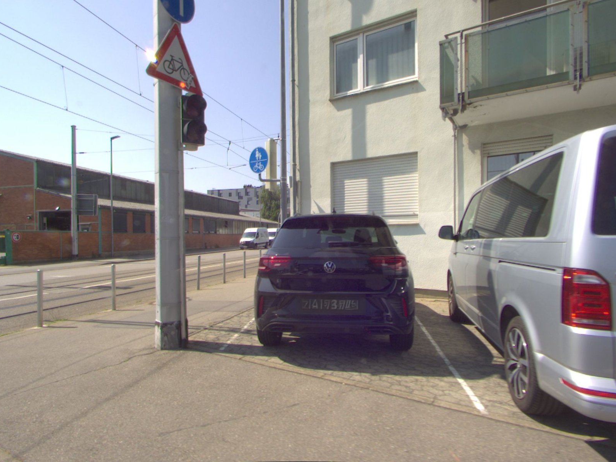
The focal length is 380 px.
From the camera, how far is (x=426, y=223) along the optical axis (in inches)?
299

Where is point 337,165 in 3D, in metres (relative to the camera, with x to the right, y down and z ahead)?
(0.66, -1.44, 8.72)

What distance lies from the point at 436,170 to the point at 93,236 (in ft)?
92.6

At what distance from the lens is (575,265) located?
216 cm

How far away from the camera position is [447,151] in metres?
7.36

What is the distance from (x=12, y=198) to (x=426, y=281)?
3641cm

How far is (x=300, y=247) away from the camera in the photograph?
4075 millimetres

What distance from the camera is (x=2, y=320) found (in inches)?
264

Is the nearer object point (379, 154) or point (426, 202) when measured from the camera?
point (426, 202)

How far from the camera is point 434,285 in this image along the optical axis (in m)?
7.49

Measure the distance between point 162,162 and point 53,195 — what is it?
32.1 meters

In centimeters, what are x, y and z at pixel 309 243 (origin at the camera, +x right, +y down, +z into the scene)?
(2, 13, 404)

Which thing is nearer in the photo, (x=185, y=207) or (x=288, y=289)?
(x=288, y=289)

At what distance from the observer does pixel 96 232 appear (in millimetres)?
28702

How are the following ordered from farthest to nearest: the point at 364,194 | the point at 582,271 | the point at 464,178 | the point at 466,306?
the point at 364,194
the point at 464,178
the point at 466,306
the point at 582,271

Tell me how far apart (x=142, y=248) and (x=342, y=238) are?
33597mm

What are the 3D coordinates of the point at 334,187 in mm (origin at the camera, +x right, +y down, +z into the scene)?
(614, -970, 8783)

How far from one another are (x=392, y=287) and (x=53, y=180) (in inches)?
1435

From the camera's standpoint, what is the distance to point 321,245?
4.03 metres

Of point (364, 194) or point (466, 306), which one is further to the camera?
point (364, 194)

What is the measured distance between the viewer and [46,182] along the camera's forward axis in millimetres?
31303

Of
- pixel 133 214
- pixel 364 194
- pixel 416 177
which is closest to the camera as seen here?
pixel 416 177

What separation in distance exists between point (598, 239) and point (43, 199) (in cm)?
3683
